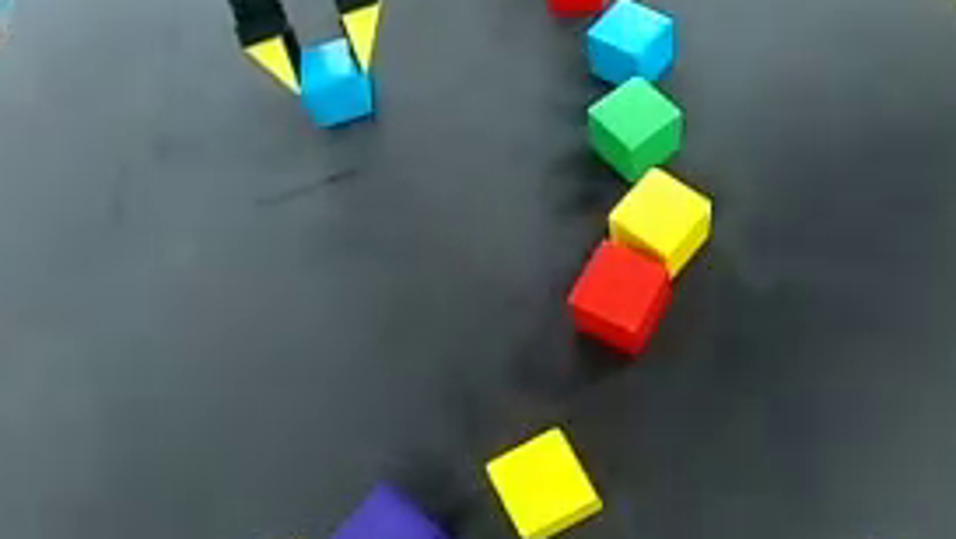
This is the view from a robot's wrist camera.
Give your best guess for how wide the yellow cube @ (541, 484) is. 30mm
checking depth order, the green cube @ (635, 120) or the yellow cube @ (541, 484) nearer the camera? the yellow cube
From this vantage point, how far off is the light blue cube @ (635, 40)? 330mm
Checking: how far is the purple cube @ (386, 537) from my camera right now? 254mm
